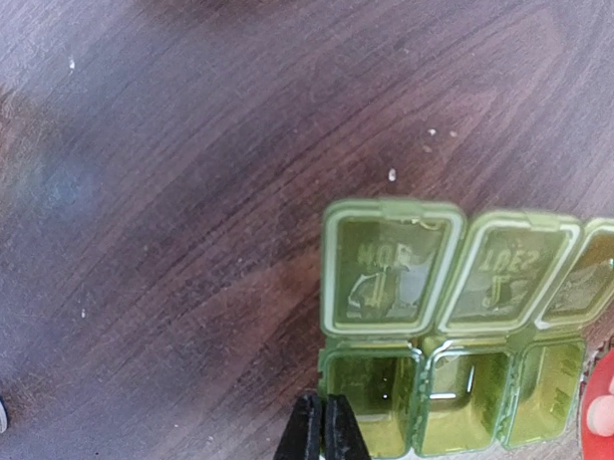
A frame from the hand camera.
- the depth at point [227, 232], in cm? Tell me briefly.
- Close to 11 cm.
- the depth at point [192, 426], in cm? Tell me briefly.
- Close to 11 cm.
- the depth at point [392, 333], in cm? Tell me briefly.
- Close to 8 cm.
- the depth at point [586, 209], in cm? Tell me briefly.
- Close to 10 cm.
- the depth at point [233, 441], in cm? Tell me briefly.
- Close to 11 cm.
- the depth at point [417, 18], in cm? Tell me briefly.
- Close to 11 cm.
